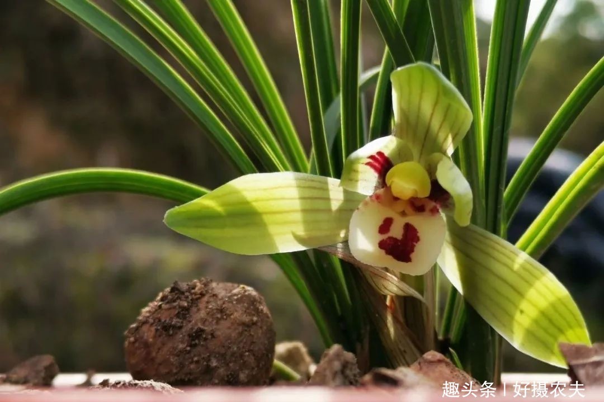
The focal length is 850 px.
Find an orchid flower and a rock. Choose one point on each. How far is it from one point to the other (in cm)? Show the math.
Orchid flower: pixel (397, 220), depth: about 10.1 cm
Rock: pixel (203, 336), depth: about 11.2 cm
Gap across the image: about 2.9 cm
Depth gap = 11.2 - 10.1 = 1.1 cm
Straight-line distance = sqrt(gap across the image^2 + depth gap^2) = sqrt(2.9^2 + 1.1^2) = 3.1 cm
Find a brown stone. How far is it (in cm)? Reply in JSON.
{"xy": [136, 386], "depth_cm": 9.3}
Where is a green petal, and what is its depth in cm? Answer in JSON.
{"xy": [267, 213], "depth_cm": 10.1}
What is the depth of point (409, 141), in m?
0.102
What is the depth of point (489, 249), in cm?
10.1
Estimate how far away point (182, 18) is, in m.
0.118
